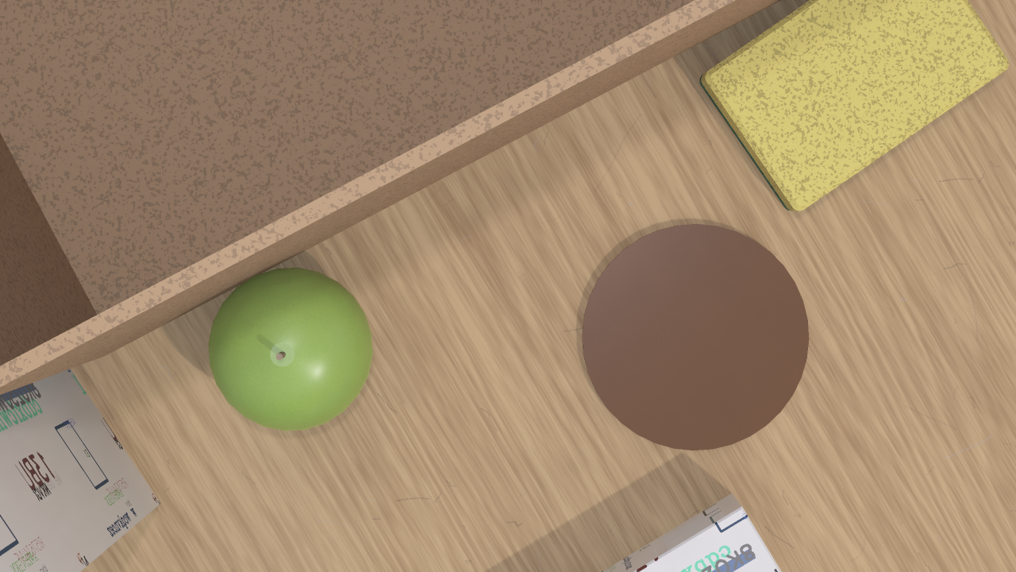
point (853, 132) or point (367, 204) in front ... Point (367, 204)
range the sponge @ (848, 86) to point (367, 204) ... 216 millimetres
the sponge @ (848, 86) distance from lens ... 767 millimetres
the coaster @ (695, 337) distance from viewpoint ... 793 millimetres
depth of point (29, 1) ... 789 millimetres
point (117, 190) depth (from camera) ... 792 millimetres
point (780, 477) depth ... 800 millimetres
